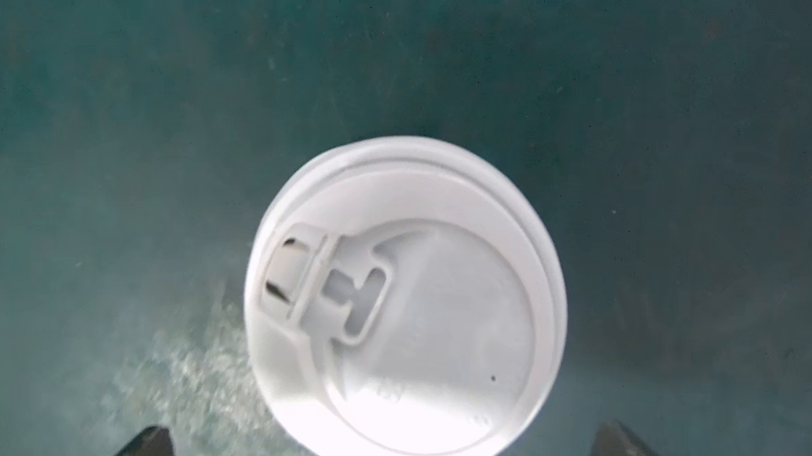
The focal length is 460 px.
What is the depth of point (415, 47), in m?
0.133
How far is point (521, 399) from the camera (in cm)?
11.6
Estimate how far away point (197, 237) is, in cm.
14.3
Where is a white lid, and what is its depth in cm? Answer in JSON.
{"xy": [376, 311], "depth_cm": 11.7}
